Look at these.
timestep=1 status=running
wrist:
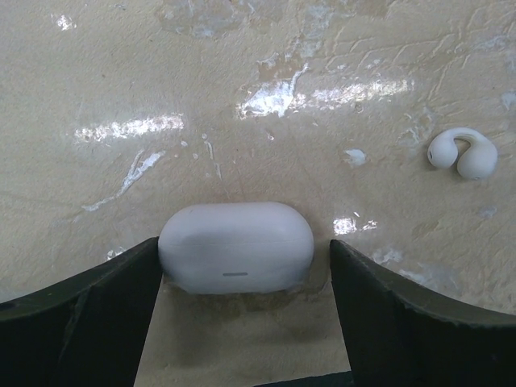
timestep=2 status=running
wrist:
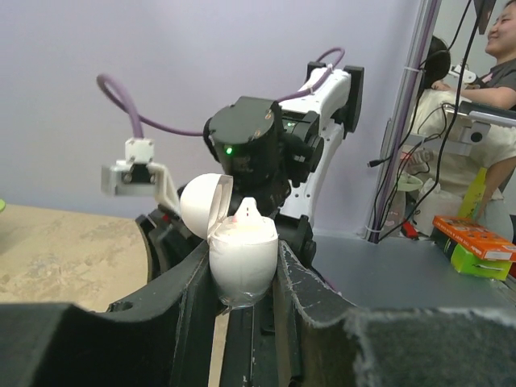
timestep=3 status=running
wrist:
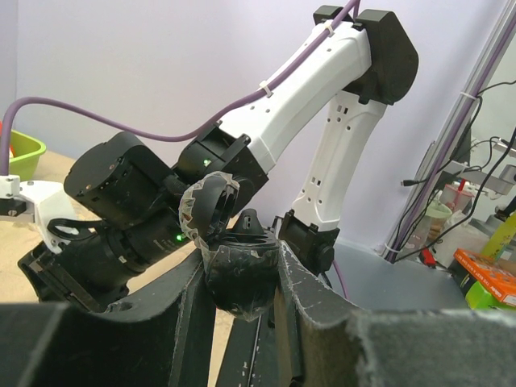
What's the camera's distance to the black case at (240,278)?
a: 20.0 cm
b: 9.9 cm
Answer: b
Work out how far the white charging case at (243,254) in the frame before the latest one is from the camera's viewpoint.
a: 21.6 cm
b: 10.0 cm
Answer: b
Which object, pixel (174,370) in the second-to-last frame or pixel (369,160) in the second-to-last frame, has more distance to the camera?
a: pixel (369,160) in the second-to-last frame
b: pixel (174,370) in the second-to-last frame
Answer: a
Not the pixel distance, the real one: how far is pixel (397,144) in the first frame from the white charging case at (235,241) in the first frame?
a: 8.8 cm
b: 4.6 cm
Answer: a
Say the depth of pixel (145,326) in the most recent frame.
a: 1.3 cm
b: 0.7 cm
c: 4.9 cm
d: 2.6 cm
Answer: c
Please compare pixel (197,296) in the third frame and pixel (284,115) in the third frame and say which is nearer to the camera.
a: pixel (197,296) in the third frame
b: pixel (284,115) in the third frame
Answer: a
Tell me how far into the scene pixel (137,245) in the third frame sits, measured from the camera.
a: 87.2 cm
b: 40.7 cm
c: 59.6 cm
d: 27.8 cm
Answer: d
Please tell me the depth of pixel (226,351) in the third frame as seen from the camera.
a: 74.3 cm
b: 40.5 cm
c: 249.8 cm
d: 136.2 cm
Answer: b
